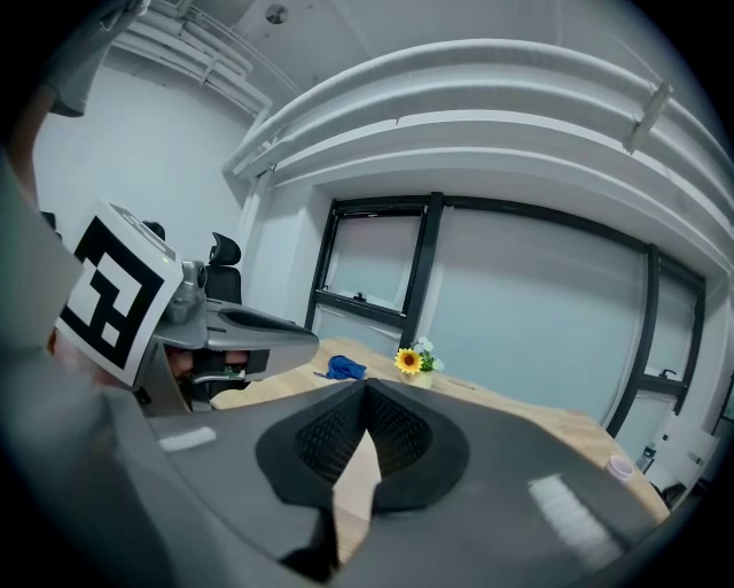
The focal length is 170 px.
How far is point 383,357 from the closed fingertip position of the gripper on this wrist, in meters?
0.767

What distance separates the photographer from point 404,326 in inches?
43.08

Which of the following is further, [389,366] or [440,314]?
[440,314]

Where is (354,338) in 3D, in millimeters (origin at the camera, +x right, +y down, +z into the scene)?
(-101, 353, 1358)

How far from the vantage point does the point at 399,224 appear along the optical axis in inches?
47.44

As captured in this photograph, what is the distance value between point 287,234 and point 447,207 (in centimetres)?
127.2

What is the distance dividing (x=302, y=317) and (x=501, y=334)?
1517 millimetres

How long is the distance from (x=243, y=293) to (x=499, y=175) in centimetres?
235.5

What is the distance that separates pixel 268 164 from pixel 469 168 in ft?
5.120

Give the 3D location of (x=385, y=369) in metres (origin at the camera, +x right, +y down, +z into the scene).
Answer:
(0.079, 0.321, 0.702)

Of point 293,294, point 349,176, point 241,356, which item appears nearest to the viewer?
point 241,356

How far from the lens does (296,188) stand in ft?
4.448

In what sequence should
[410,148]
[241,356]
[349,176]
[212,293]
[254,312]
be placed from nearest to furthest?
[241,356] < [254,312] < [212,293] < [410,148] < [349,176]

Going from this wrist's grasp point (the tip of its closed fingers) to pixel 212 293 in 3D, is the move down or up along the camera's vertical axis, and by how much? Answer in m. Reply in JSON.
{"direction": "up", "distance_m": 0.058}

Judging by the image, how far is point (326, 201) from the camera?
139.9 centimetres

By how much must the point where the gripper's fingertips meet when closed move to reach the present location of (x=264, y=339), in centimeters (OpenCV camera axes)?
(-6.7, -2.1, 0.4)

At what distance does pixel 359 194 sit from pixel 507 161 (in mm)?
1046

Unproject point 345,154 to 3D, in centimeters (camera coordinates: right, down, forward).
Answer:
(-16.3, -105.1, 108.2)

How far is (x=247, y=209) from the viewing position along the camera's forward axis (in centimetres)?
141.5

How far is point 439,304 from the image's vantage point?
1.079 meters

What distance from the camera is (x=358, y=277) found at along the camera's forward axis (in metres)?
1.385

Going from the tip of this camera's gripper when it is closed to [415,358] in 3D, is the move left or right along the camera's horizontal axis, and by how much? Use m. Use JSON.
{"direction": "right", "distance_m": 0.175}

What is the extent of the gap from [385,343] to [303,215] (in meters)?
1.185

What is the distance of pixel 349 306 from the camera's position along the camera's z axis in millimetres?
1346

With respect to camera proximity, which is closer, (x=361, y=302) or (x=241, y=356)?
(x=241, y=356)

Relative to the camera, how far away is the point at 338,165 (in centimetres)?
113.5

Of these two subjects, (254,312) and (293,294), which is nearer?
(254,312)
